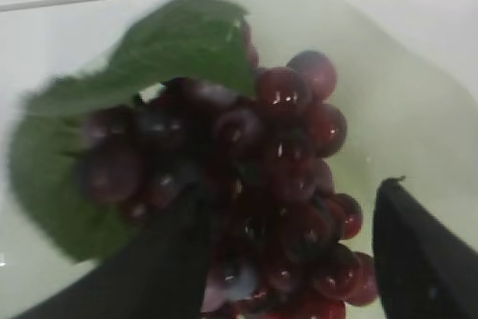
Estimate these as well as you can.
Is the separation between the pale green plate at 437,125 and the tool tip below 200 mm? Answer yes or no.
yes
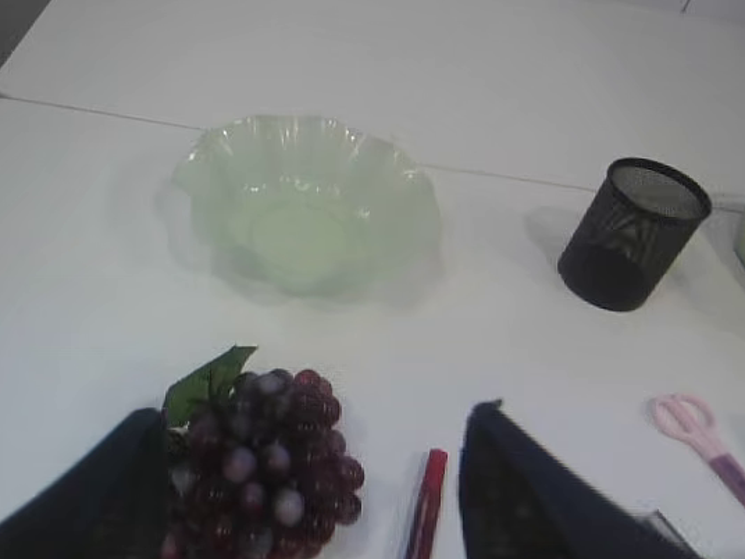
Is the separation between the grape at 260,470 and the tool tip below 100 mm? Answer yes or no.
no
